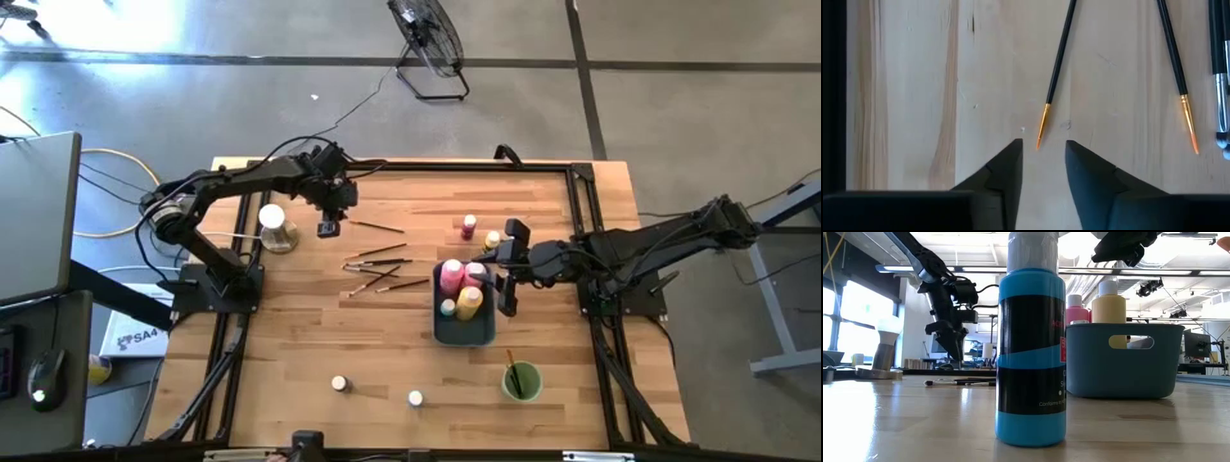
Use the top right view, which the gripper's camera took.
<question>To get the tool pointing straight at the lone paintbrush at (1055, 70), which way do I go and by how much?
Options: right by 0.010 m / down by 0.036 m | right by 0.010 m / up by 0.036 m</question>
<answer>right by 0.010 m / up by 0.036 m</answer>
